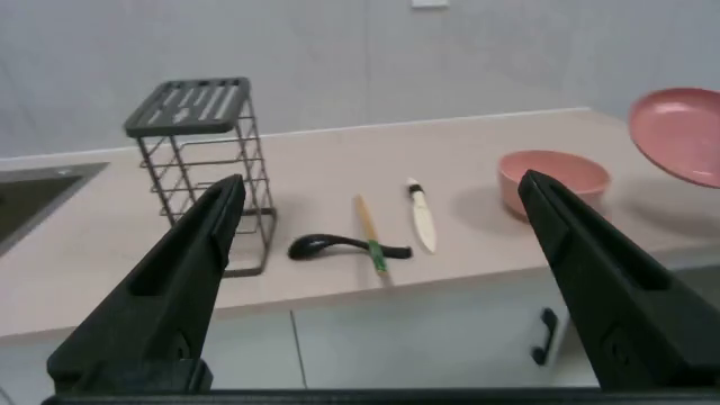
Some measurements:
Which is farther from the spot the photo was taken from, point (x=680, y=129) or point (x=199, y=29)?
Point (x=199, y=29).
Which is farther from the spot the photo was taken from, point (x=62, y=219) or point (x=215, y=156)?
Point (x=215, y=156).
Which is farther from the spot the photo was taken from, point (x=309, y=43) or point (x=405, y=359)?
Point (x=309, y=43).
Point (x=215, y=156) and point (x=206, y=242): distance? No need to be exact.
Approximately 789 millimetres.
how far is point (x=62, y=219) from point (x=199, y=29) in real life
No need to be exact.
Approximately 471 millimetres.
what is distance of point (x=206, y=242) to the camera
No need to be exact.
Approximately 99 millimetres.
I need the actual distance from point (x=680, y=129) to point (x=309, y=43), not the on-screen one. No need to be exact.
Approximately 704 millimetres.
